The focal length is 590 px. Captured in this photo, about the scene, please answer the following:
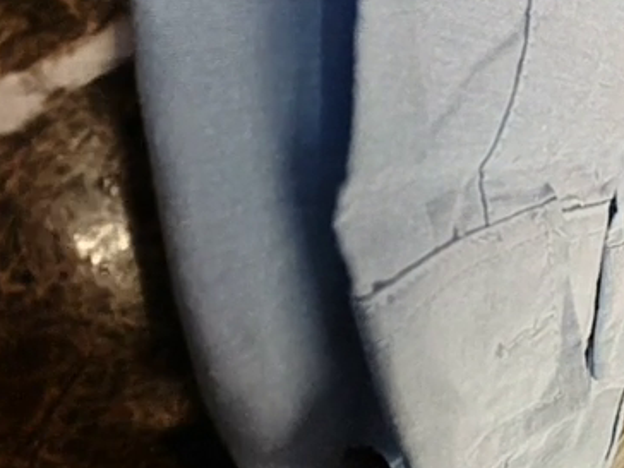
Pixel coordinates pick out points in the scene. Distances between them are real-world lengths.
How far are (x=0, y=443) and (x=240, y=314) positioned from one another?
3.9 centimetres

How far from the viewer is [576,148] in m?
0.134

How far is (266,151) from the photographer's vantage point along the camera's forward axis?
7.8 centimetres

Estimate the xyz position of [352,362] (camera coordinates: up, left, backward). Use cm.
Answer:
(-2.2, -0.7, -10.1)

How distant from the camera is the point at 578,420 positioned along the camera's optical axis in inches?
7.27

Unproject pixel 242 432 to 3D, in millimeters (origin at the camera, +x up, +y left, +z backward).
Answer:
(-31, 11, -89)

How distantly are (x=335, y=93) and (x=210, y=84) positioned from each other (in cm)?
2.1

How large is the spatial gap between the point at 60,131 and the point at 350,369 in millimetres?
63

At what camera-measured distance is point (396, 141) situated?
3.69 inches

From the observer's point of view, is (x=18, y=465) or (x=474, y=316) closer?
(x=18, y=465)

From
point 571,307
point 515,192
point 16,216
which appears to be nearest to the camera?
point 16,216

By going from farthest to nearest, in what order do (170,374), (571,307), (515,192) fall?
(571,307), (515,192), (170,374)

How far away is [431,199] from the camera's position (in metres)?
0.103

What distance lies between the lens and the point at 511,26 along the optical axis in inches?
4.13

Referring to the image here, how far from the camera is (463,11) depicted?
0.096m

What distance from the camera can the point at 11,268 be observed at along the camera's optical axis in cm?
6.3

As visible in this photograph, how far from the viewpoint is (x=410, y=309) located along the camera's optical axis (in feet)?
0.352

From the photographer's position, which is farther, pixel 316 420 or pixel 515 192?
pixel 515 192

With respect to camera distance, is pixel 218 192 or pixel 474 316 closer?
pixel 218 192

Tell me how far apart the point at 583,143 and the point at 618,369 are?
0.341ft

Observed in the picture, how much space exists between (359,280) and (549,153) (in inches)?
2.38

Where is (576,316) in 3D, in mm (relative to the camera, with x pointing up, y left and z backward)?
(-25, -76, -159)

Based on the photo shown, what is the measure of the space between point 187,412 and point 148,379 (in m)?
0.011
